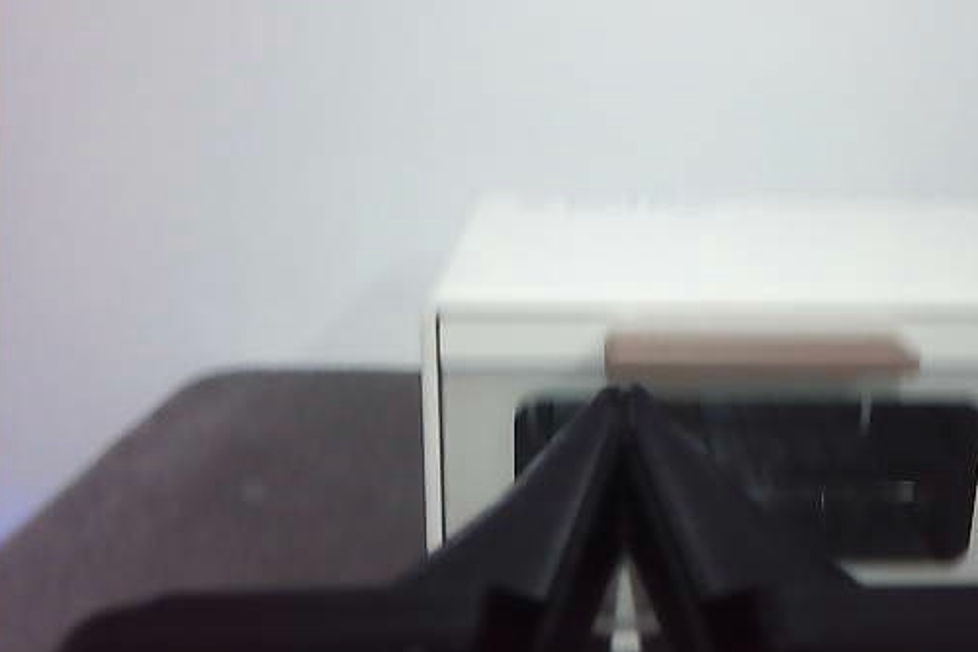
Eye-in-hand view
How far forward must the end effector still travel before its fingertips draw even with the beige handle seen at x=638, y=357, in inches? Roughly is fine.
~9 inches.
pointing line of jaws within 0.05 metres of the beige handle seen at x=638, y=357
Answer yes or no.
No.
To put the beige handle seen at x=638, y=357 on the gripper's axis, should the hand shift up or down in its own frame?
Down.
